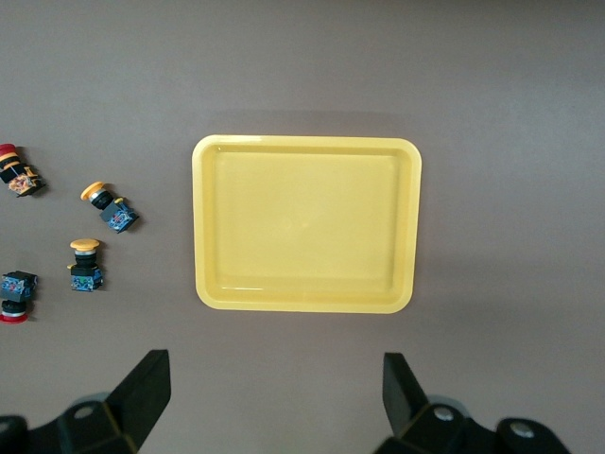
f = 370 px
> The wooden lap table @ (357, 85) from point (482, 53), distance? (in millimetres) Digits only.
Not in frame.
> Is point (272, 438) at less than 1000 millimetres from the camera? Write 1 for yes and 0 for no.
1
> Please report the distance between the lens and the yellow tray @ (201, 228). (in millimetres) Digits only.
548
